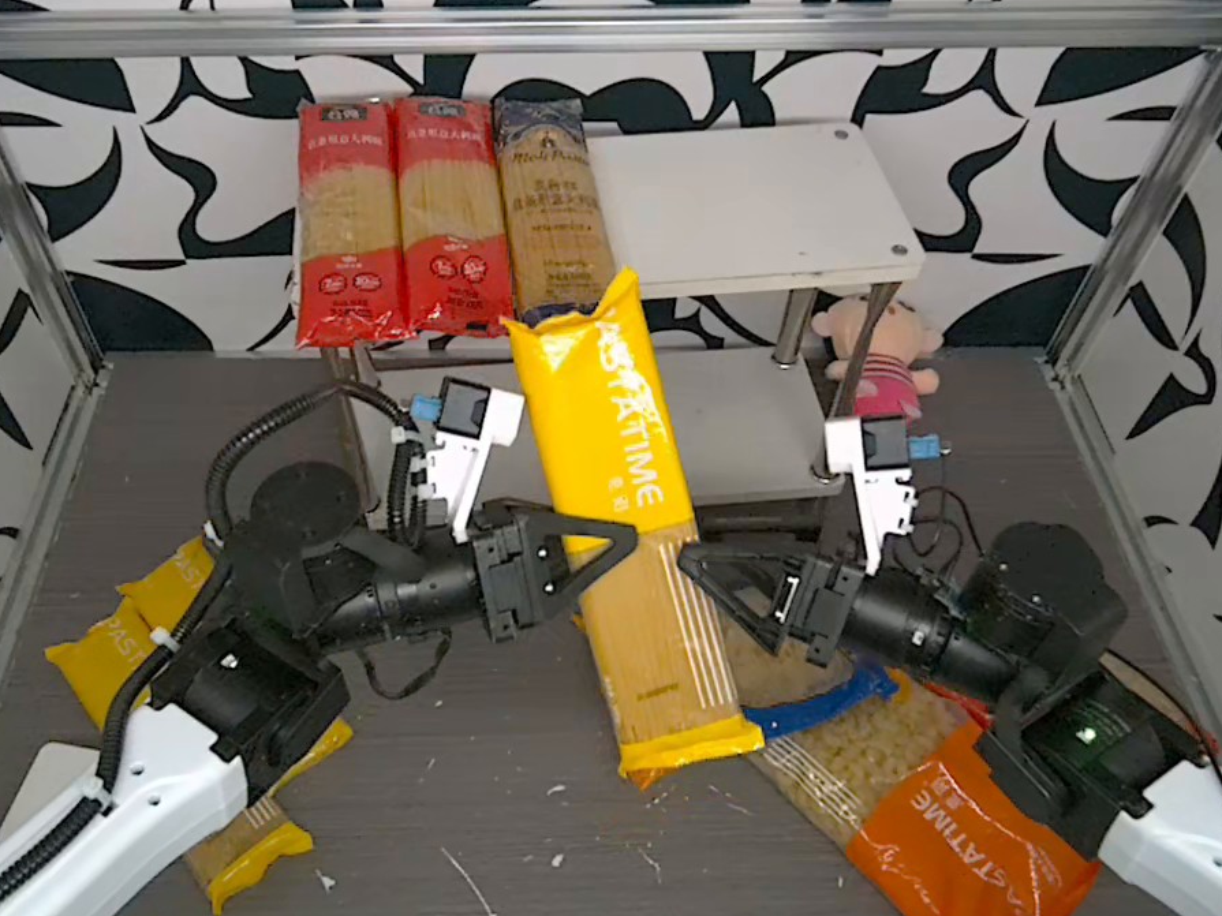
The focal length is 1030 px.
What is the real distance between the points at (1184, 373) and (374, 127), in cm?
86.2
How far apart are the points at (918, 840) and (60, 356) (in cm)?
106.1
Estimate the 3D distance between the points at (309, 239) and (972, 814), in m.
0.709
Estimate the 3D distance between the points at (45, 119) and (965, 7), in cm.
90.2
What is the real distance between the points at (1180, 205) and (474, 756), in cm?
92.2
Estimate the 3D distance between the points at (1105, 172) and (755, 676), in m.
0.667
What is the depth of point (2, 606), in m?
1.084
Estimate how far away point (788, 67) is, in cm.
101.7
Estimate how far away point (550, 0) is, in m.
0.959
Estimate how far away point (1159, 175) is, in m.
1.079
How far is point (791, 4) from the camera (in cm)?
95.9
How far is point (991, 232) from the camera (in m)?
1.163
